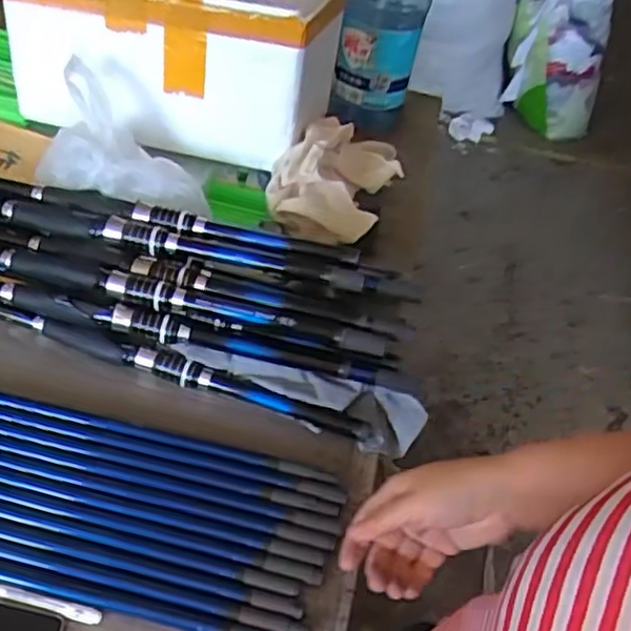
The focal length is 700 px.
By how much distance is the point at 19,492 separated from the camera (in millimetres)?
556

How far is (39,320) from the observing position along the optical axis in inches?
26.59

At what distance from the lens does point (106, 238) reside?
0.690 m

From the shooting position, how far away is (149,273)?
668 mm

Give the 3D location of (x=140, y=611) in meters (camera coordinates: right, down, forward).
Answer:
(-0.135, 0.229, 0.506)

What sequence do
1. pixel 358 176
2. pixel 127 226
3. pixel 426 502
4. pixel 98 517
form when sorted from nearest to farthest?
pixel 426 502, pixel 98 517, pixel 127 226, pixel 358 176

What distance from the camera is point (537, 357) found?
192.7 cm

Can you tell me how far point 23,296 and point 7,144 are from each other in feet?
0.859

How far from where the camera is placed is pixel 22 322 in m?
0.680

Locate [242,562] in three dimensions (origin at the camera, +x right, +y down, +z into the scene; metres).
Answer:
(-0.060, 0.201, 0.545)

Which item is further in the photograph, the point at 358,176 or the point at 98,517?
the point at 358,176

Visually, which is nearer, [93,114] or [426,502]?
[426,502]

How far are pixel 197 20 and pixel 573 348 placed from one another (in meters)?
1.514

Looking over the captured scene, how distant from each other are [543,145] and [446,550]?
7.851 feet

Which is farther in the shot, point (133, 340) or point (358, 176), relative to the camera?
point (358, 176)

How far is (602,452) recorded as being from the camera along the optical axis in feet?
1.526

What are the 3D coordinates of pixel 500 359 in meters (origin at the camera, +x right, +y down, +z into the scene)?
(0.486, 0.122, 1.898)

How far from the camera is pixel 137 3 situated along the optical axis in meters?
0.747

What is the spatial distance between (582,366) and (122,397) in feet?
5.051

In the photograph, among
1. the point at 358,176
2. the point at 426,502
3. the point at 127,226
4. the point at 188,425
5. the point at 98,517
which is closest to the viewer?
the point at 426,502

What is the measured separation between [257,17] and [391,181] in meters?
0.261

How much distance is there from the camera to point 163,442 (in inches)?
23.93

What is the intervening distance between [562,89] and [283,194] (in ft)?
7.065
